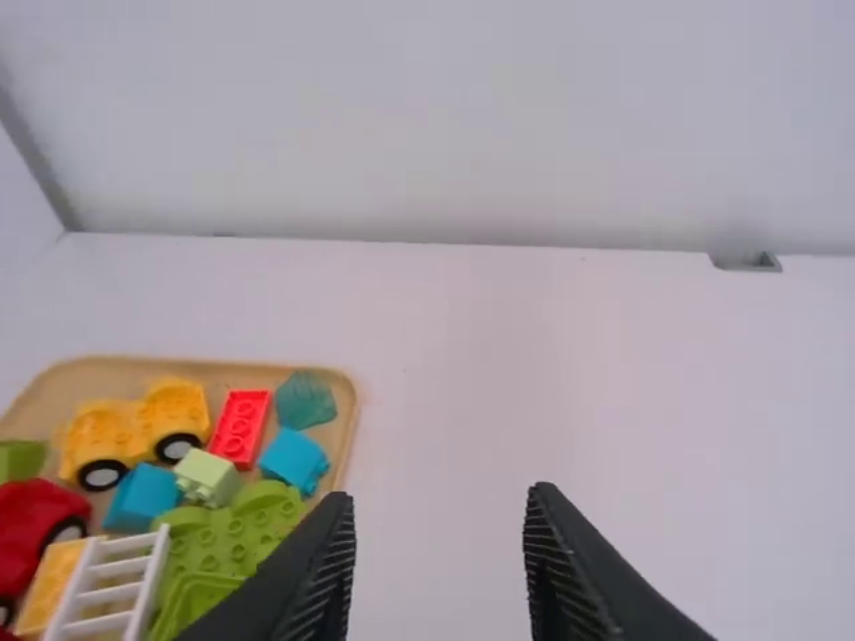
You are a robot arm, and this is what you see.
### If we only count the gripper's forward direction, how far is the red brick from the fingertips?
approx. 232 mm

### Give the horizontal offset in the image from the fingertips to the red brick.
141 mm to the left

